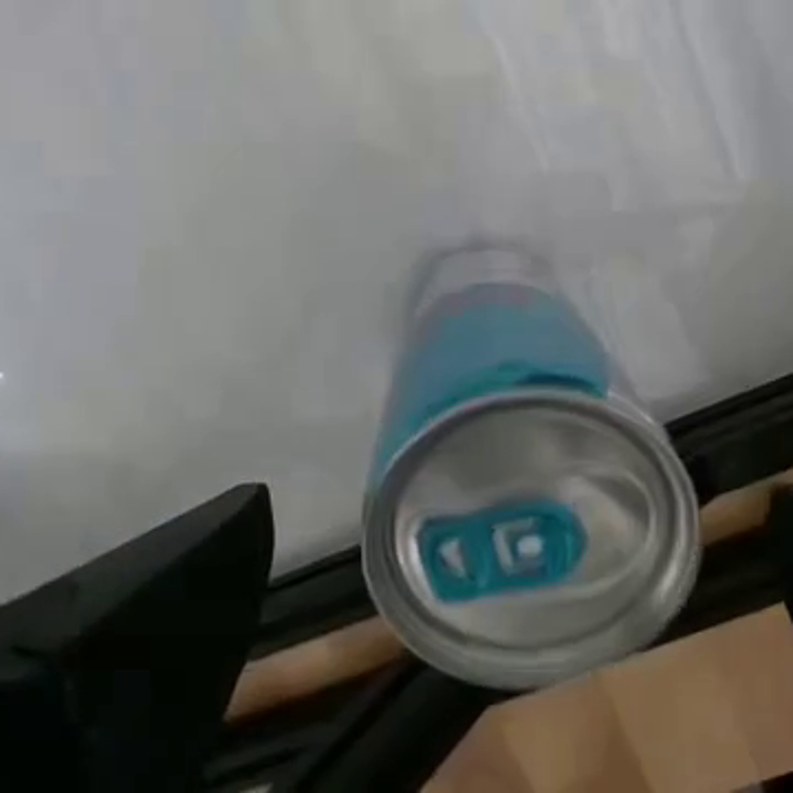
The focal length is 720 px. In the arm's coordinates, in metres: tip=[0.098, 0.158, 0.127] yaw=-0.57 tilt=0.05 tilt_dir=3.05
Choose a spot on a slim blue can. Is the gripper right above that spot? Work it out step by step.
Slim blue can: at (523, 529)
Where the gripper would land: (530, 519)
Error right in the picture ≈ -0.001 m
Error up in the picture ≈ -0.002 m
Picture right, in the arm's axes = (cos(yaw), sin(yaw)) = (cos(-0.57), sin(-0.57)) = (0.842, -0.540)
Picture up, in the arm's axes = (-sin(yaw), cos(yaw)) = (0.540, 0.842)
Move = error right × picture right + error up × picture up = -0.001 × (0.842, -0.540) + (-0.002) × (0.540, 0.842) = (-0.002, -0.001) m
Goal = tip + move = (0.098, 0.158) + (-0.002, -0.001) = (0.096, 0.157) m
Length of the move = √((-0.002)² + (-0.001)²) = 0.002 m
Lined up (within 0.02 m)? 0.002 < 0.02, so yes
